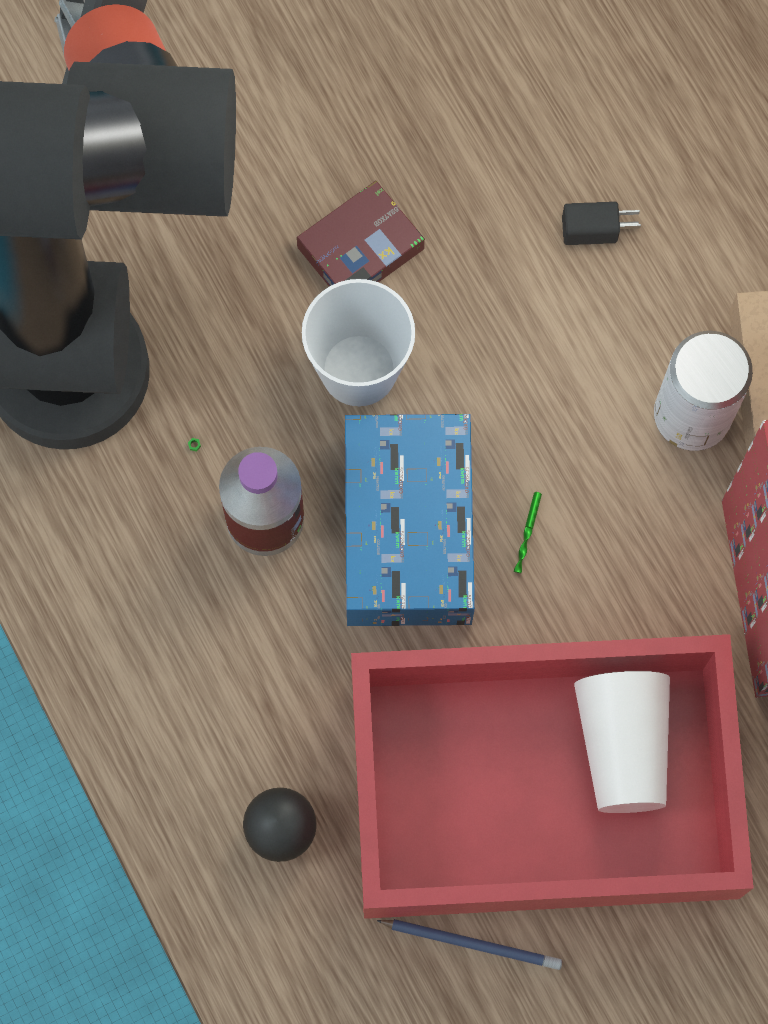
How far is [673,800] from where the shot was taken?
6.416 ft

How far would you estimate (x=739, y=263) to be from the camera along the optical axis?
2.08 metres

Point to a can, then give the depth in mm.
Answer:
(702, 390), 1923 mm

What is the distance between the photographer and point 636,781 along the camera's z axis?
189.2cm

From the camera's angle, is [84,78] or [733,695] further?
[733,695]

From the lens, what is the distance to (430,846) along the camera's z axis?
1.95 meters

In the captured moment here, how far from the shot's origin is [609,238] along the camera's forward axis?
2069mm

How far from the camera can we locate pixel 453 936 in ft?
6.30

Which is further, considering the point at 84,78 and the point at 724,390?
the point at 724,390

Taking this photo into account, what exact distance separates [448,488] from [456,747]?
21.0 centimetres

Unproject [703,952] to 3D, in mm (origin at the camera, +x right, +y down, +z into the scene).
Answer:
(254, 350, 1927)

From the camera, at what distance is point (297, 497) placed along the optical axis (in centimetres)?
192.2

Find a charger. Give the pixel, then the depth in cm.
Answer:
(594,223), 205.6 cm

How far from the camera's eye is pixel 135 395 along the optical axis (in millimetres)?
2013

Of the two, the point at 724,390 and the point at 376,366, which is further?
the point at 376,366

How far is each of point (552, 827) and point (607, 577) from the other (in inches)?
8.40

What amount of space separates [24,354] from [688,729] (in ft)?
2.01

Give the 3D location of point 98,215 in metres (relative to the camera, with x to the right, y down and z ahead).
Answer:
(-0.246, -0.255, 2.090)

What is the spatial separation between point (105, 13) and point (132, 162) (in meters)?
0.17
